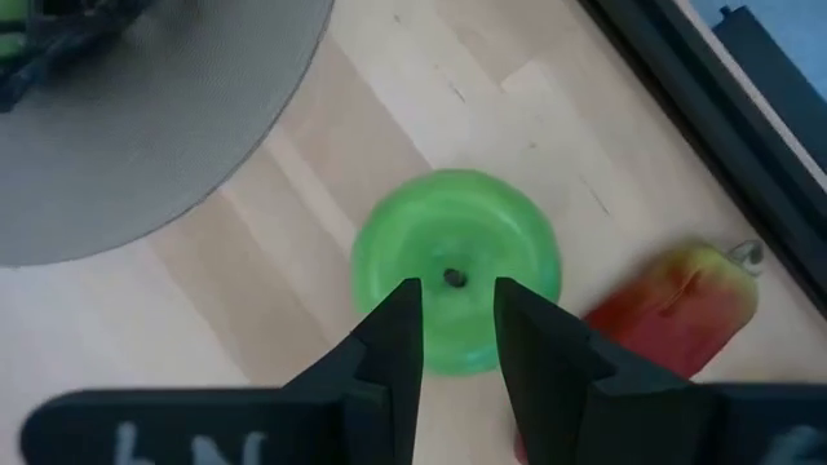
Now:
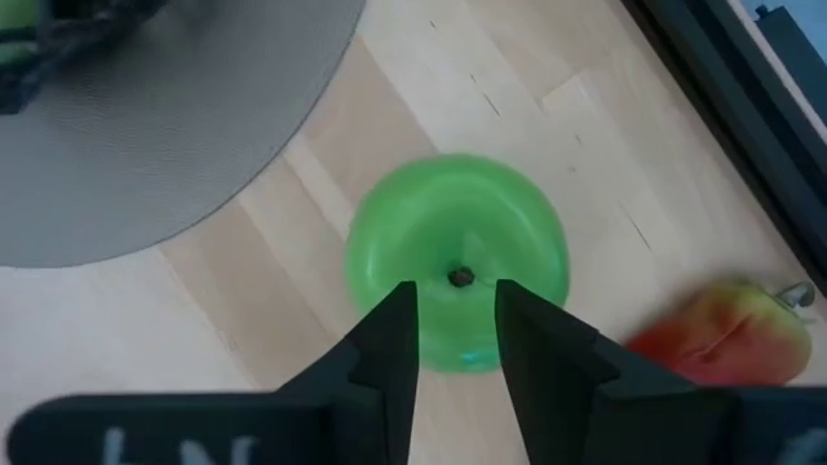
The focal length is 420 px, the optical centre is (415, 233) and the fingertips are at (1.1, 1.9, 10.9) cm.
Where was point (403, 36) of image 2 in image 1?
[373, 33]
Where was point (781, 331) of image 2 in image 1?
[729, 283]
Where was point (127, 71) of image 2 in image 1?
[112, 73]
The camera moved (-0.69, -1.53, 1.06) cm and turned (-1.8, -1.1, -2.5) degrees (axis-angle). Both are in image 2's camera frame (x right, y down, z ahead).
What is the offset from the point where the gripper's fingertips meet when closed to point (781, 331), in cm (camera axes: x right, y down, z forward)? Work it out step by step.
Same point in image 1: (729, 283)
Lens distortion: small
Without the rotation = (729, 283) rotated by (1.8, 1.1, 2.5) degrees = (738, 284)
Parallax in y = 284 - 331 = -47 px
Pixels from centre = 284 - 233 = 51 px
Depth = (focal length * move down - pixels from centre * move ahead) / parallax = (420 * (-1.53) - 51 * 1.06) / (-47) = (-642.6 - 54.06) / (-47) = -696.66 / (-47) = 14.8 cm
Right of the camera: about 13.1 cm
Down from the camera: about 3.5 cm
Offset = (right, down, depth) - fingertips = (13.1, 3.5, 14.8) - (1.1, 1.9, 10.9) = (12.0, 1.6, 3.9) cm
Between the fingers? no
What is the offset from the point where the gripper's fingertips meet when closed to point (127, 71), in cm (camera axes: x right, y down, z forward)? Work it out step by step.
Same point in image 1: (112, 73)
Lens distortion: small
Without the rotation = (112, 73) rotated by (1.8, 1.1, 2.5) degrees = (128, 47)
Parallax in y = 47 - 71 = -24 px
Pixels from centre = 47 - 233 = -186 px
Depth = (focal length * move down - pixels from centre * move ahead) / parallax = (420 * (-1.53) - (-186) * 1.06) / (-24) = (-642.6 - (-197.16)) / (-24) = -445.44 / (-24) = 18.6 cm
Right of the camera: about -13.0 cm
Down from the camera: about -7.3 cm
Offset = (right, down, depth) - fingertips = (-13.0, -7.3, 18.6) - (1.1, 1.9, 10.9) = (-14.1, -9.2, 7.7) cm
Between the fingers? no
